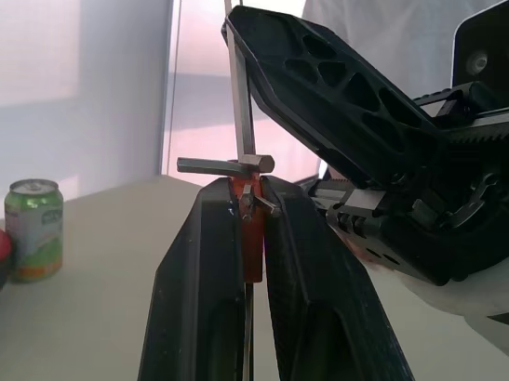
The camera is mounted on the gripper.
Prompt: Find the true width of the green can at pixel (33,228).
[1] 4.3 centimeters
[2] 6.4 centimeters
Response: 2

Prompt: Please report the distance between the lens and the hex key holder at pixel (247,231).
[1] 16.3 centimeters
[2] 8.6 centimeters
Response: 2

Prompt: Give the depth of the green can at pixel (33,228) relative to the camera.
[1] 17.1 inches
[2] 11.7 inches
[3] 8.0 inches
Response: 1

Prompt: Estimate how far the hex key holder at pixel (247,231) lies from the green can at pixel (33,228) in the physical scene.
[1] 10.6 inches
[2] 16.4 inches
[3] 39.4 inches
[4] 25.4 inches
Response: 2

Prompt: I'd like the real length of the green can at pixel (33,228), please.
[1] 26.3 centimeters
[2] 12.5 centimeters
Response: 2

